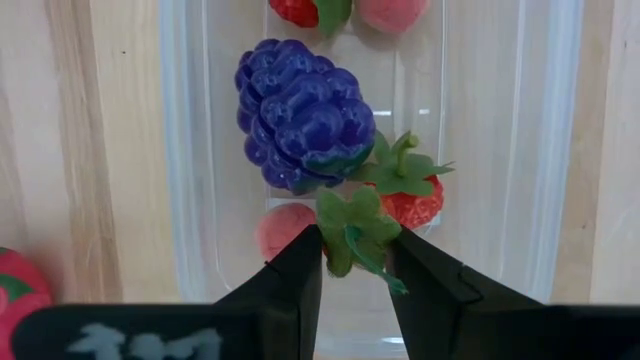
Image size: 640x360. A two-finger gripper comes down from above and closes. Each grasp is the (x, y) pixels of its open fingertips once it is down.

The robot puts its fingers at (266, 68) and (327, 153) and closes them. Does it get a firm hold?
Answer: No

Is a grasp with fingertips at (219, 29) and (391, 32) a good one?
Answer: No

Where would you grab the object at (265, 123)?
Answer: [[243, 184], [351, 44]]

